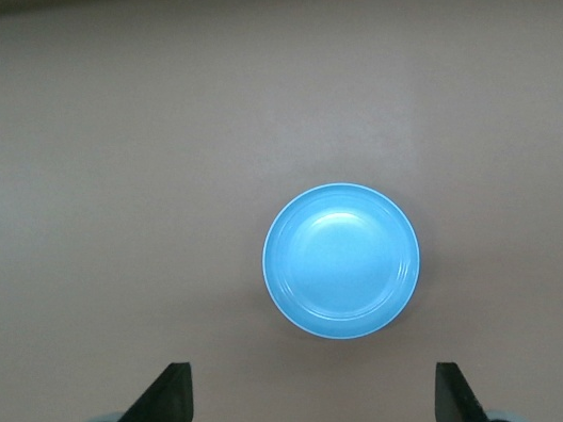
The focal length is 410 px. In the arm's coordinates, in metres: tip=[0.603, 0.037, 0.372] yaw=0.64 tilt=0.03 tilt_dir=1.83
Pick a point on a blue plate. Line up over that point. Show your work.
Blue plate: pixel (341, 247)
Going straight down, the gripper lands at: (331, 245)
Gap right in the picture ≈ 0.013 m
Gap up in the picture ≈ -0.004 m
Picture right, in the arm's axes = (cos(yaw), sin(yaw)) = (cos(0.64), sin(0.64)) = (0.802, 0.597)
Picture up, in the arm's axes = (-sin(yaw), cos(yaw)) = (-0.597, 0.802)
Move = gap right · picture right + gap up · picture up = 0.013 · (0.802, 0.597) + (-0.004) · (-0.597, 0.802) = (0.013, 0.005) m
Goal = tip + move = (0.603, 0.037) + (0.013, 0.005) = (0.616, 0.042) m
Distance to move = √(0.013² + 0.005²) = 0.014 m
Lined up before the move (within 0.02 m)? 0.014 < 0.02, so yes
